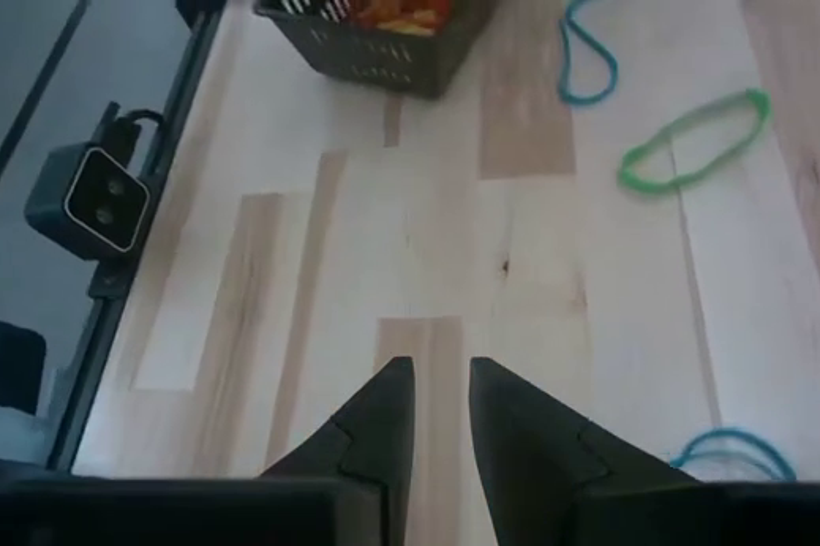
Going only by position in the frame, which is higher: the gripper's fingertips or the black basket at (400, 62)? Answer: the black basket at (400, 62)
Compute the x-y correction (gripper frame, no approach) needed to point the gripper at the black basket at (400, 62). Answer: left by 0.8 centimeters, up by 7.2 centimeters
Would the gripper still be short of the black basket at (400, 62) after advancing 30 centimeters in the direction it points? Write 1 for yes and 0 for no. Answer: 0
